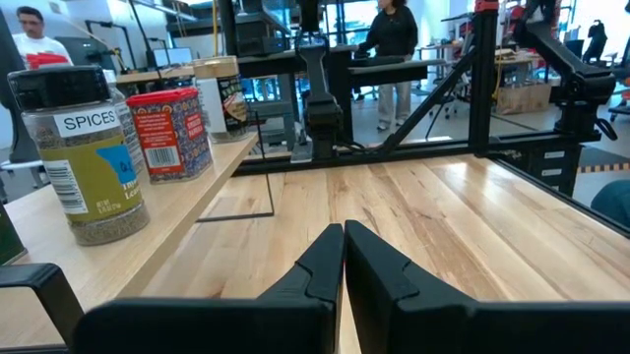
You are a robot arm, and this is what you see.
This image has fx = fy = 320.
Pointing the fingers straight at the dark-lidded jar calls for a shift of 151 millimetres left and 3 millimetres up.
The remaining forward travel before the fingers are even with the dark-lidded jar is 88 millimetres.
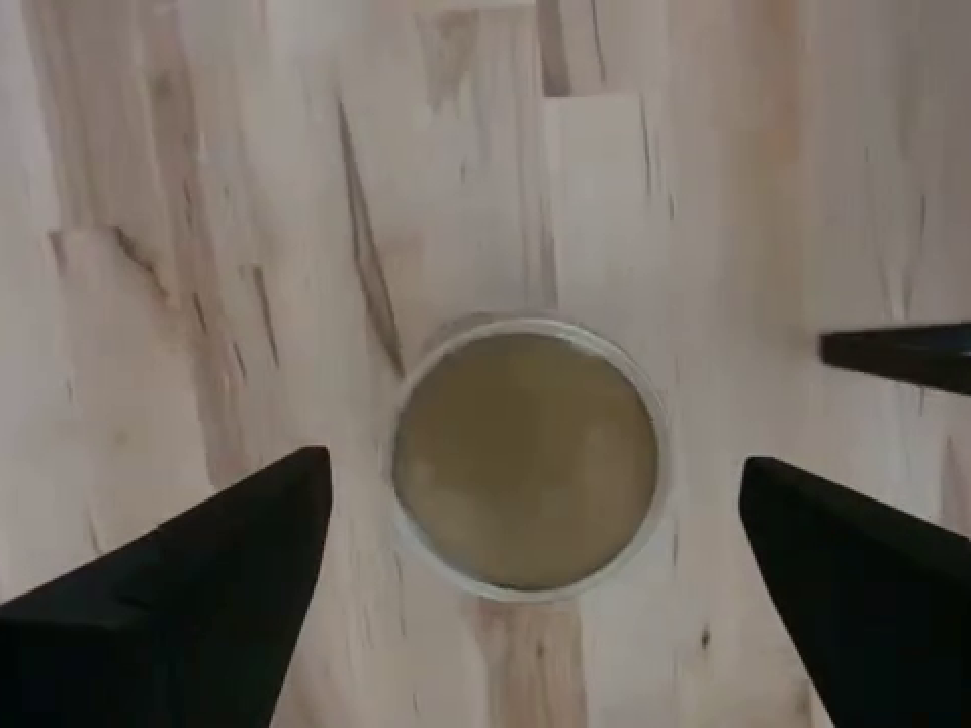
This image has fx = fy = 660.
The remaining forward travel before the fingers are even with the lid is 21 millimetres.
